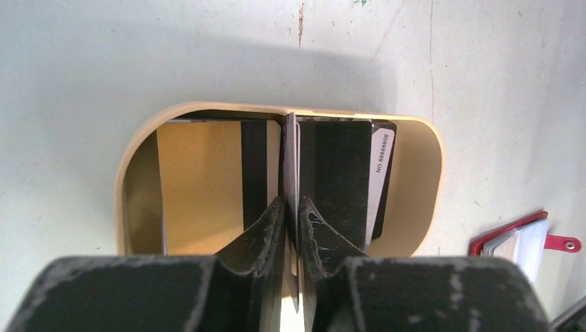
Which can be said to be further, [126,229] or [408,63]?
[408,63]

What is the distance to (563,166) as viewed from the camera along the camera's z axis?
0.386 m

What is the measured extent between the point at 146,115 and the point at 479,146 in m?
0.288

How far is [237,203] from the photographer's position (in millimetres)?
142

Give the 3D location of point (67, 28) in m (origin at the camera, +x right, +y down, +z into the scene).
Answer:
(-0.097, -0.059, 0.125)

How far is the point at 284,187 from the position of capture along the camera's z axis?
0.149m

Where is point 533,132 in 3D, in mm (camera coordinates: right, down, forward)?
(268, -39, 329)

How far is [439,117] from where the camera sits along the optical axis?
249 mm

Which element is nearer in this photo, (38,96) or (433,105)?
(38,96)

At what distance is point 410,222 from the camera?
213mm

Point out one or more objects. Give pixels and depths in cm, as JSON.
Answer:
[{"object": "tan tray", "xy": [423, 173], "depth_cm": 20.6}, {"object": "dark card", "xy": [342, 173], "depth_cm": 17.3}, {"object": "thin card", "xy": [291, 152], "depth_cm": 14.3}]

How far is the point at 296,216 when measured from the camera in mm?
135

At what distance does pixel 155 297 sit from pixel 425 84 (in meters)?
0.246

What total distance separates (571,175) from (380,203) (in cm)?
37.2

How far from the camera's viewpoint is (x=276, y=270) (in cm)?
9.2

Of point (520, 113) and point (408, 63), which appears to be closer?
point (408, 63)

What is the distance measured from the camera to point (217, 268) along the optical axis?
0.037m

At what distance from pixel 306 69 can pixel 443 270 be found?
16.5 cm
